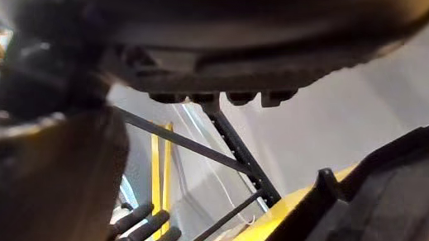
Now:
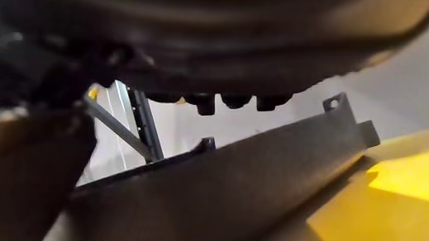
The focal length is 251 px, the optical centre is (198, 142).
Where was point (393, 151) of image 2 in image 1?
out of view
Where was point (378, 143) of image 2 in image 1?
out of view
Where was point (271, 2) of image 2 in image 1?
on the gripper
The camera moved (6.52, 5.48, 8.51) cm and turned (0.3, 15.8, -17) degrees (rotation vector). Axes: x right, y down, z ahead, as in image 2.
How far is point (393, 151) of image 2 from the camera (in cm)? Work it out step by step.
Same point in image 1: out of view, so can't triangulate
Depth ≈ 14.2 cm
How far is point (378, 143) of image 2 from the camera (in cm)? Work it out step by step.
Same point in image 1: out of view, so can't triangulate
Depth ≈ 18.5 cm
